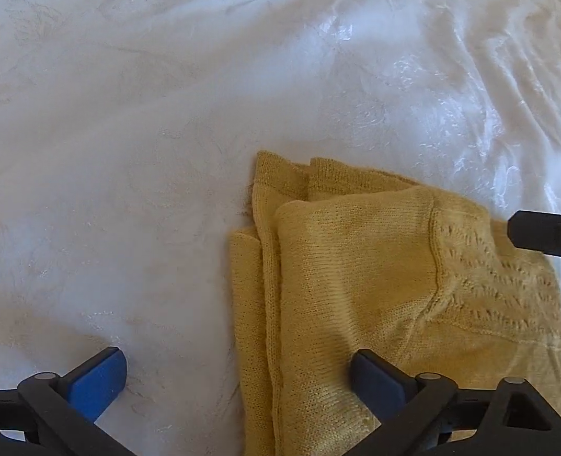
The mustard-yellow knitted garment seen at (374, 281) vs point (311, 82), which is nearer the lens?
I'd say the mustard-yellow knitted garment seen at (374, 281).
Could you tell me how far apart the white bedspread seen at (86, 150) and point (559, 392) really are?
It comes to 30.6 centimeters.
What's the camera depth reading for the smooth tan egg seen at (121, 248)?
The camera can't see the smooth tan egg from here.
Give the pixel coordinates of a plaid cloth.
I can't tell, because I don't see any plaid cloth.
